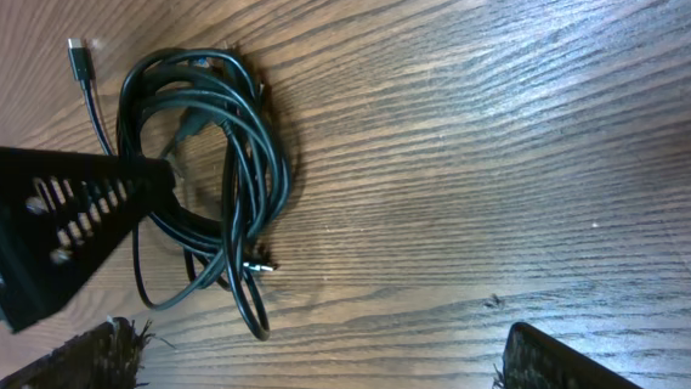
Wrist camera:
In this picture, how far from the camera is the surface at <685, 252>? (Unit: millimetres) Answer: I'd estimate 132 millimetres.
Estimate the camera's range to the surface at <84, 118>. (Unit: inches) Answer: The depth is 12.0 inches.
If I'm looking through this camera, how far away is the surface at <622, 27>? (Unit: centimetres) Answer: It's about 12.7 centimetres away.
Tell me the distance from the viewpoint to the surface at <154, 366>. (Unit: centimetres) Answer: It's about 34.5 centimetres away.
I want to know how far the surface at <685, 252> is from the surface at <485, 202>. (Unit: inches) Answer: Around 2.5 inches, point to point.
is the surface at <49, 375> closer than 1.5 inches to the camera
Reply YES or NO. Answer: NO
